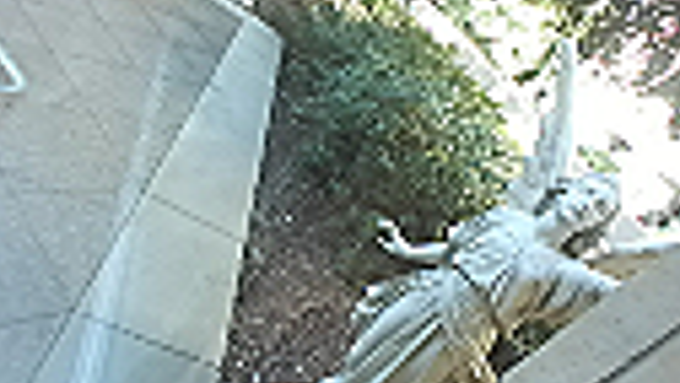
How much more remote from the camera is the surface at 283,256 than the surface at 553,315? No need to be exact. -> about 1.1 meters
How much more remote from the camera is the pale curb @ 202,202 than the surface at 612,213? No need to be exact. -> about 1.0 meters
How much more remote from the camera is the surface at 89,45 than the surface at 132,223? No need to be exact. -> about 0.6 meters
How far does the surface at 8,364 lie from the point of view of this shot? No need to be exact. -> about 1.1 meters
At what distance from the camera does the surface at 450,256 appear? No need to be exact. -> about 1.0 meters
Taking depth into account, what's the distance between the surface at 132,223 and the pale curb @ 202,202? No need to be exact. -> about 0.4 meters
